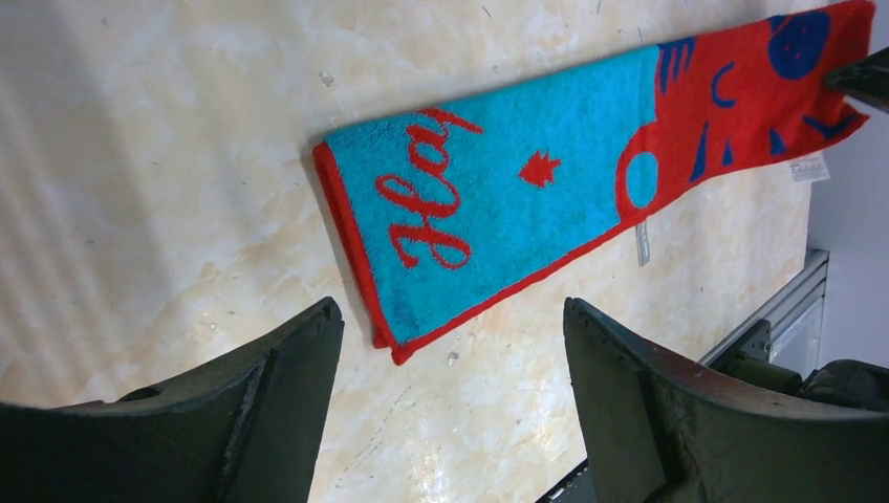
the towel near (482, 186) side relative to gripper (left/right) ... right
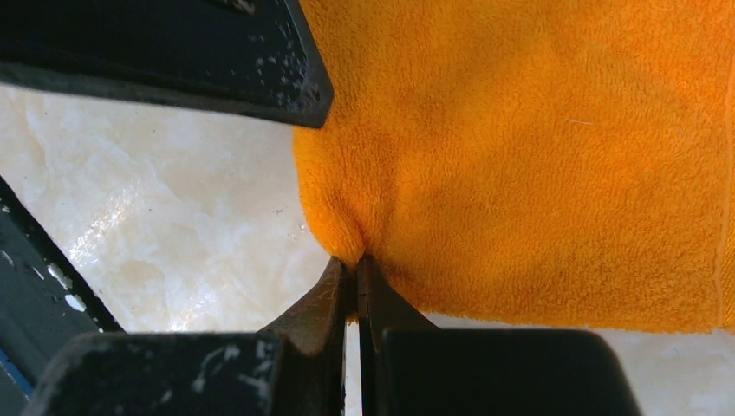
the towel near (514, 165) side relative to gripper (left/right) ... right
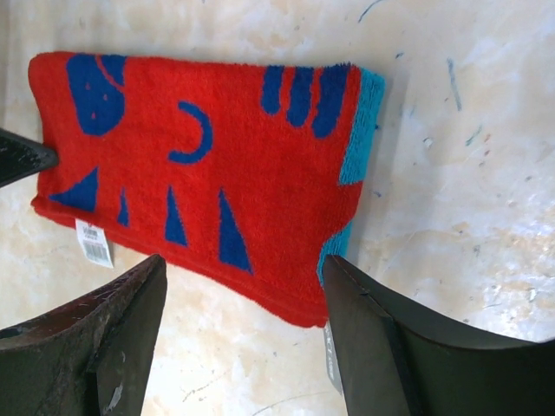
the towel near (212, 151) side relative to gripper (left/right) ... left
